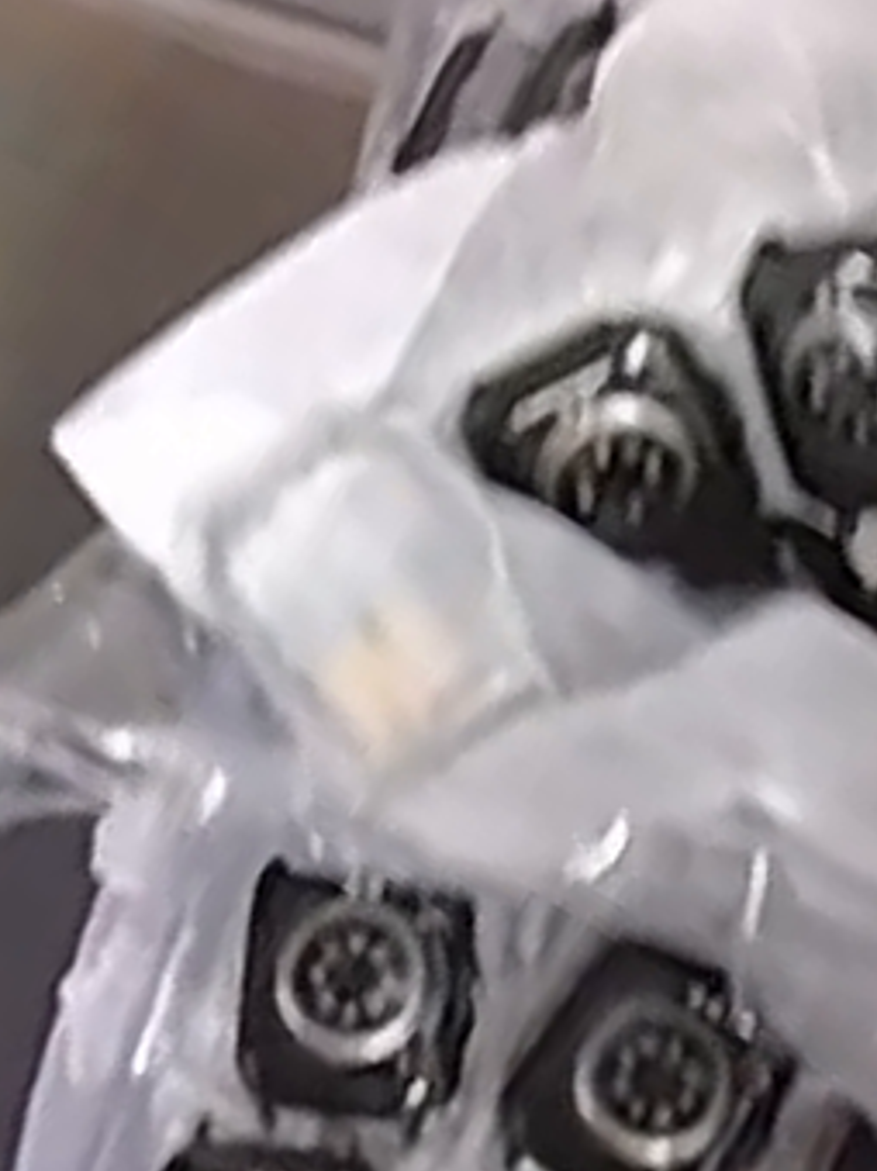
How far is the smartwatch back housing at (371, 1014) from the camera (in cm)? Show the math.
Opposite edges: (357, 878), (357, 1120)
Physical size ~ 4.0 cm
Size in pixels = 1120 - 878 = 242 px
Focal length ~ 2470 px
Depth = focal length * physical size / size in pixels = 2470 * 4.0 / 242 = 40.8 cm
